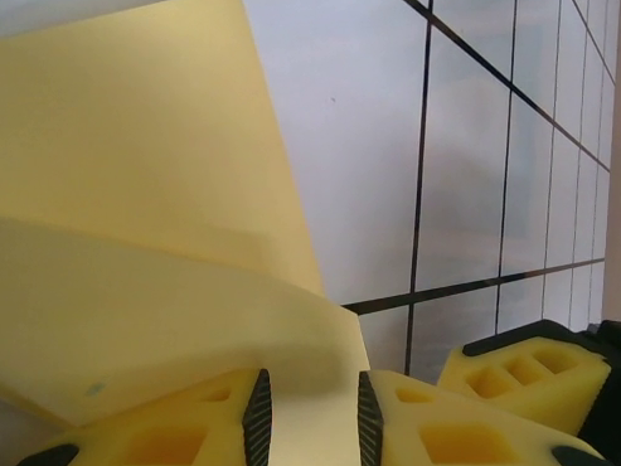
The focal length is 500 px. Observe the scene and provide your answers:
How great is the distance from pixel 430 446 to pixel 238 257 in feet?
0.170

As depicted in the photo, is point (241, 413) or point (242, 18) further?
point (242, 18)

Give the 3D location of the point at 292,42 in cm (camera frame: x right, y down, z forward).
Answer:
(-0.4, -4.5, 11.6)

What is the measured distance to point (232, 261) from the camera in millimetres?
102

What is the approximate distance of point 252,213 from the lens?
0.349ft

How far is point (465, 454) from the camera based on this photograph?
0.073 m

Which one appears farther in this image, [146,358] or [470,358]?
[470,358]

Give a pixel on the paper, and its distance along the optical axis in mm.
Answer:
(122,247), 81 mm

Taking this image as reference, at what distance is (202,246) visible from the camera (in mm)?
96

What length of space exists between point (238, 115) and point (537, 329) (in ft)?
0.379

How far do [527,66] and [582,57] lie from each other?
0.550ft

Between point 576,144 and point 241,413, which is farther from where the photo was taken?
point 576,144

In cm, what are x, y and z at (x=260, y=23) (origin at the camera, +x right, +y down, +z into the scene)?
(-1.1, -4.6, 10.7)

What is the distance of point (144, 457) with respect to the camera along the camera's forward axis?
0.070 metres

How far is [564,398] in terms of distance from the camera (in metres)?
0.134

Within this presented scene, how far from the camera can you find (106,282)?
0.257 feet

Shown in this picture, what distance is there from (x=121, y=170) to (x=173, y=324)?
0.091ft

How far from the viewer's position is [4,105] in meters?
0.067
